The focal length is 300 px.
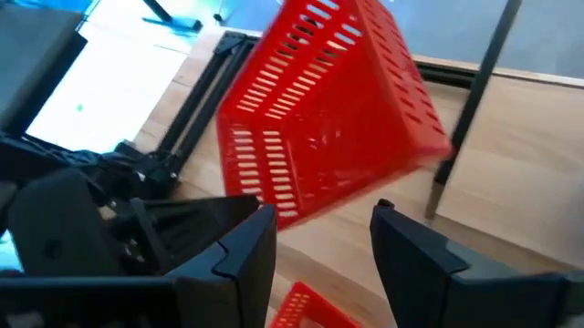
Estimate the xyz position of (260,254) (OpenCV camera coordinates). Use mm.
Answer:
(-9, 23, 76)

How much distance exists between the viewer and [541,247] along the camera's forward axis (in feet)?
0.986

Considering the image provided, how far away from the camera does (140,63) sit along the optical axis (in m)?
2.211

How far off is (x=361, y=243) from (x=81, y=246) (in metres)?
0.335

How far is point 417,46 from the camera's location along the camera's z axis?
1438mm

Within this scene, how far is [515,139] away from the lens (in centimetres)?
34.3

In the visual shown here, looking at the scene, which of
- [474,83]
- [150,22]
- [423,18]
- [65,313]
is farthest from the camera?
[150,22]

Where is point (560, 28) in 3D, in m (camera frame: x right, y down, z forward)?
(1.096, -0.572, 1.224)

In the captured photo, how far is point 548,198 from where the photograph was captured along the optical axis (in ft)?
1.019

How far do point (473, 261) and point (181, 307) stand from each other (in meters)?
0.060

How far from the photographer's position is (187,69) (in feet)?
2.207

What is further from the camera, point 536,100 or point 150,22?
point 150,22

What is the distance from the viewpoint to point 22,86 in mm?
1006

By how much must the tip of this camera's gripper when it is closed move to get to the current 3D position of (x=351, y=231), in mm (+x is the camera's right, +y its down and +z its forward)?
(67, 75, 311)

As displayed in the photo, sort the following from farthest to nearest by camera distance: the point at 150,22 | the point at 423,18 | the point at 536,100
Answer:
1. the point at 150,22
2. the point at 423,18
3. the point at 536,100

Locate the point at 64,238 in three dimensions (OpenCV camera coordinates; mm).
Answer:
(-117, 36, 148)

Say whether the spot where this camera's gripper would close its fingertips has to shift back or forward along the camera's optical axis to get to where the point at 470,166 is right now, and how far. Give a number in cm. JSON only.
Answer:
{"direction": "forward", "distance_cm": 24.0}

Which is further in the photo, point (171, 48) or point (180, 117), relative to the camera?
point (171, 48)

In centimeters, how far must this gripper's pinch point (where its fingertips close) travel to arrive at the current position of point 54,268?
13.7

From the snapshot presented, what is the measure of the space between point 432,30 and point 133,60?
2087 mm

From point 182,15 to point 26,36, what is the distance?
128.2 centimetres

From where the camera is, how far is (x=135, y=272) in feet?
0.495

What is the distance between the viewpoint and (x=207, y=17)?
209.6 centimetres

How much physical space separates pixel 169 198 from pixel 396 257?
0.559 meters

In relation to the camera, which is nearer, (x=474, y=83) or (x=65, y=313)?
(x=65, y=313)

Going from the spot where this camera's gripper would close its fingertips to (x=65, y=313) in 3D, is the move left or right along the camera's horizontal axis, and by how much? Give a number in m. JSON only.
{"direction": "left", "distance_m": 0.039}

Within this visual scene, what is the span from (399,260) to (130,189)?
551 mm
